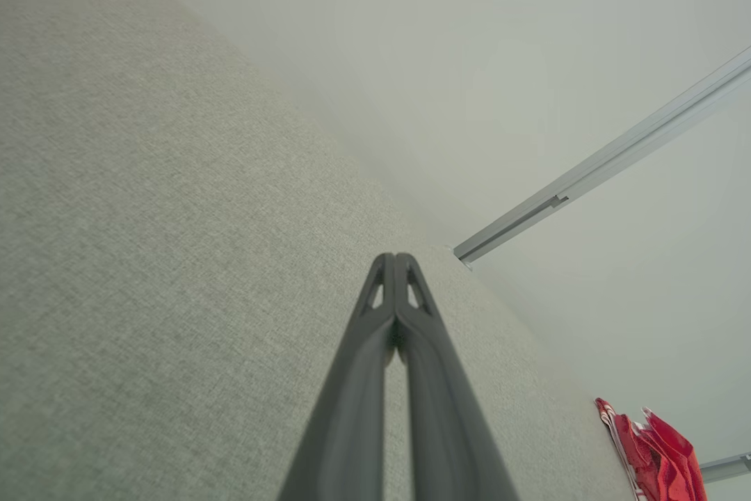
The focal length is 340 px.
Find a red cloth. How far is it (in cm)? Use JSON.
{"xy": [656, 449], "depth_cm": 47.9}
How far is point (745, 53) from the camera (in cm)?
53.4
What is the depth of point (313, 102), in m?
0.699
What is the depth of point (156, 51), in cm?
27.6
